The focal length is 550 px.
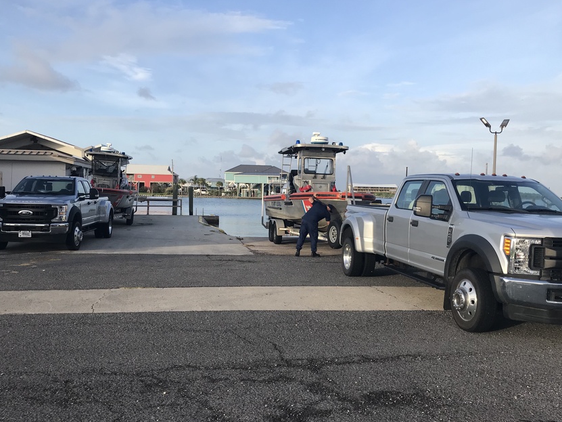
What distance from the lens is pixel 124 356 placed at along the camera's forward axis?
5.32m

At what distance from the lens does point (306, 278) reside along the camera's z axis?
10299mm

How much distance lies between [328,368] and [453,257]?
2.61 meters

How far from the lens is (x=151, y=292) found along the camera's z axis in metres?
8.49

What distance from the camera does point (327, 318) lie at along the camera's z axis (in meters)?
7.08

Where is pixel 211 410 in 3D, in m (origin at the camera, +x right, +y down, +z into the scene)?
(-0.52, 1.50, 4.11)

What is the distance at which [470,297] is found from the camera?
6.35m

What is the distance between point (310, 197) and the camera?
51.7ft

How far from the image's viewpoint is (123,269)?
1074cm

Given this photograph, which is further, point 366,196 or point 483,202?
point 366,196

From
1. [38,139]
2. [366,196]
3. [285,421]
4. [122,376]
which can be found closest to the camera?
[285,421]

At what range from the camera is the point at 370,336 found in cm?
627

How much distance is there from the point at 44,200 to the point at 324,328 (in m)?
9.66

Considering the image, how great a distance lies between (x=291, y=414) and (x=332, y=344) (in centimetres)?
188

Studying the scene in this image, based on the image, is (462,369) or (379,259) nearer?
(462,369)

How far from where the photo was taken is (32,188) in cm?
1494

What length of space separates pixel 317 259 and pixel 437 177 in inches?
218

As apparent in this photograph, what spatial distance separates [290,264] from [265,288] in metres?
3.23

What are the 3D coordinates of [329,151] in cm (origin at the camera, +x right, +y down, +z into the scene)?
(156, -194, 1813)

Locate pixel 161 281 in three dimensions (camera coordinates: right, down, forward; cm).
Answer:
(-207, 122, 950)

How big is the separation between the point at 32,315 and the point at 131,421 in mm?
3578

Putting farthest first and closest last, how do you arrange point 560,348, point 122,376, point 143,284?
point 143,284 → point 560,348 → point 122,376

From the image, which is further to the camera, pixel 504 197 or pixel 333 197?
pixel 333 197
